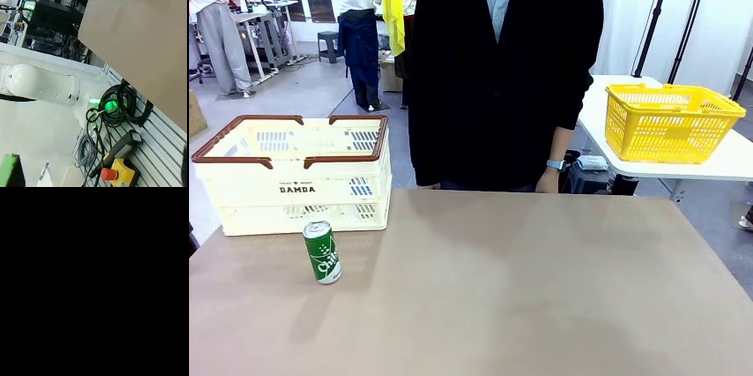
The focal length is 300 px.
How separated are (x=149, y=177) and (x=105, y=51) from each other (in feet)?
1.65

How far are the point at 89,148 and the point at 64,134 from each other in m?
0.39

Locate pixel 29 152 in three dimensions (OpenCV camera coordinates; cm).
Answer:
(-31.1, 29.5, 145.9)

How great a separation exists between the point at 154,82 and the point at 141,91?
6.8 centimetres

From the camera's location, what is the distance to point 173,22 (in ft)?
2.37

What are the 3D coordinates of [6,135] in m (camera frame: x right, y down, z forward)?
(-0.412, 0.206, 1.398)

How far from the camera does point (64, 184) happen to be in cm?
133.1

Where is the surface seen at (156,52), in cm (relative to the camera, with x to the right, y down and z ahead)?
(16.6, -10.4, 77.7)

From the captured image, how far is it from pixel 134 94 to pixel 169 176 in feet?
0.97

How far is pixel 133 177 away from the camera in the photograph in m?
0.85

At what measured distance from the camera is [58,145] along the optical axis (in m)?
1.49

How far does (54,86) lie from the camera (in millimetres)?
1054

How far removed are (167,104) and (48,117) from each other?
32.95 inches

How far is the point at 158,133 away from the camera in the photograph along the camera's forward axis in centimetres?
82.5

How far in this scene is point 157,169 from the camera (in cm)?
79.5

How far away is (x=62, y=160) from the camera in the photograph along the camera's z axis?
1525 millimetres

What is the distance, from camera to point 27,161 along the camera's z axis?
4.822 ft

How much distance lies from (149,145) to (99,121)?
254 mm
